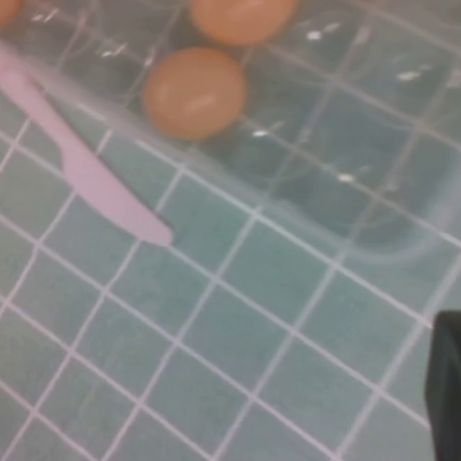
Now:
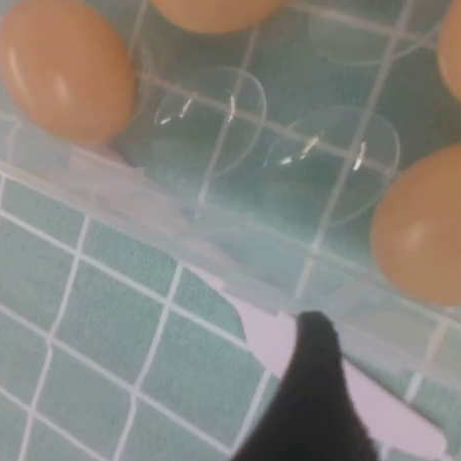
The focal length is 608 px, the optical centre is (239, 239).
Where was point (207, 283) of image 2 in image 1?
[45, 131]
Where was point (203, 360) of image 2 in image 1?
[31, 183]
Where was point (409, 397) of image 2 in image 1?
[156, 210]
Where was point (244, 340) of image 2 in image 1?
[62, 171]
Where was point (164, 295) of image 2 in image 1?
[13, 137]
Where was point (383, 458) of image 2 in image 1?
[134, 247]
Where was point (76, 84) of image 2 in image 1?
out of view
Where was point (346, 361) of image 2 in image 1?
[124, 187]
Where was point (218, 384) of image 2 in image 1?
[38, 200]
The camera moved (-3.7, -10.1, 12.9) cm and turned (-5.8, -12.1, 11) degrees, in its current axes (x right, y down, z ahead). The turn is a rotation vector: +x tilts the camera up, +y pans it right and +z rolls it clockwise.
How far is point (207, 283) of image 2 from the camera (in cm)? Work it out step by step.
Match in image 1: (45, 131)
Lens distortion: small
Without the rotation = (45, 131) rotated by (5.8, 12.1, -11) degrees = (154, 99)
Shift in y = 99 - 283 = -184 px
Pixels from centre = 99 - 239 = -140 px
Depth = (focal length * move down - pixels from centre * move ahead) / shift = (608 * (-10.1) - (-140) * 12.9) / (-184) = (-6140.8 - (-1806)) / (-184) = -4334.8 / (-184) = 23.6 cm
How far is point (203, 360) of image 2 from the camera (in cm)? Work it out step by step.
Match in image 1: (31, 183)
Lens distortion: small
Without the rotation = (31, 183) rotated by (5.8, 12.1, -11) degrees = (152, 152)
Shift in y = 152 - 360 = -208 px
Pixels from centre = 152 - 239 = -87 px
Depth = (focal length * move down - pixels from centre * move ahead) / shift = (608 * (-10.1) - (-87) * 12.9) / (-208) = (-6140.8 - (-1122.3)) / (-208) = -5018.5 / (-208) = 24.1 cm
